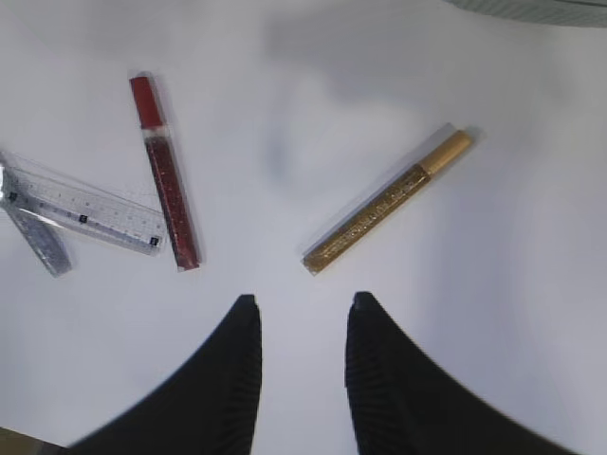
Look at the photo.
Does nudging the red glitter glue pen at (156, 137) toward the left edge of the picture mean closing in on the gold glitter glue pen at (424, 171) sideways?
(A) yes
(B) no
B
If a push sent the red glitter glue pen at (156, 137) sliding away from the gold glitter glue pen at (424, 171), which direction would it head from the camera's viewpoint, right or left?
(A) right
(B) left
B
